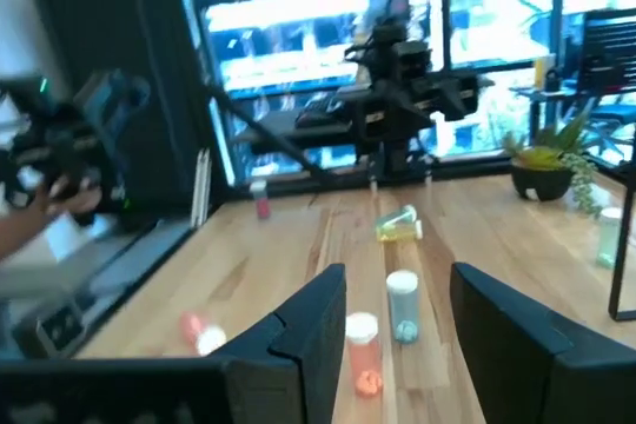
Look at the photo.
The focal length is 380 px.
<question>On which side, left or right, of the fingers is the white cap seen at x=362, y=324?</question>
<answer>Left.</answer>
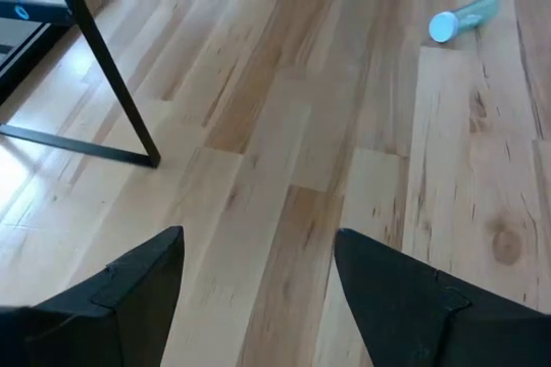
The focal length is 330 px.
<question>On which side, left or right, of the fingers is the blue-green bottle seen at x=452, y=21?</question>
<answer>Right.</answer>
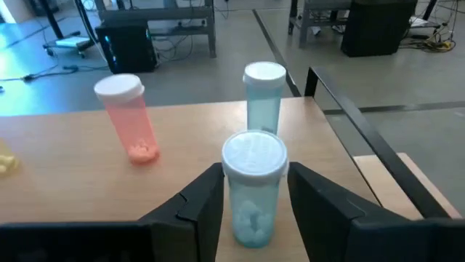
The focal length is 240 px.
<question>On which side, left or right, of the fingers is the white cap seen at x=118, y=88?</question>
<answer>Left.</answer>
